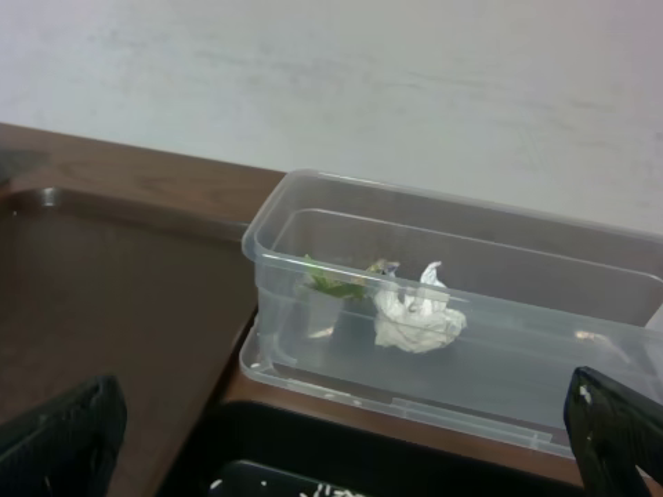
1. Find the depth of point column 274, row 401. Roughly is fine. Say it as you would aloud.
Thirty centimetres.
2. Pick the farther one: point column 279, row 171 or point column 149, row 287.
Point column 279, row 171.
3. What's the camera's distance to point column 297, row 283? Roughly is fine. Say it as you would aloud.
Twenty-seven centimetres.
4. What's the distance from my viewpoint to point column 362, row 134? Roughly is fine. Say it as you would aloud.
Fifty-eight centimetres.
5. I'd like to know how much farther point column 301, row 217 is than point column 502, row 432 from where the camera is. Roughly is fine. Say it as you would aloud.
Seven centimetres.
6. Between point column 274, row 401 and point column 301, row 217, what's the distance? Roughly is fine. Say it as you would aloud.
Fourteen centimetres.
